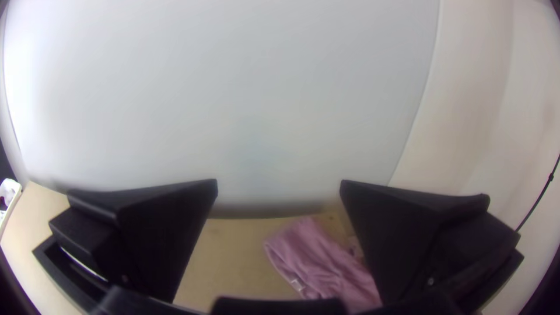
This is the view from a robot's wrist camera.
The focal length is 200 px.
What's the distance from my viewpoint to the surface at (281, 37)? Approximately 0.383 m.
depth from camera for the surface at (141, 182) Approximately 0.490 m.
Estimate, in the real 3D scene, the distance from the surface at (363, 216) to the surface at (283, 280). Approximately 0.353 m.
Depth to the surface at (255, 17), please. Approximately 0.352 m.
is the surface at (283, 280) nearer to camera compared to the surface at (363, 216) No.
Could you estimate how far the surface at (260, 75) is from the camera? Approximately 0.415 m.
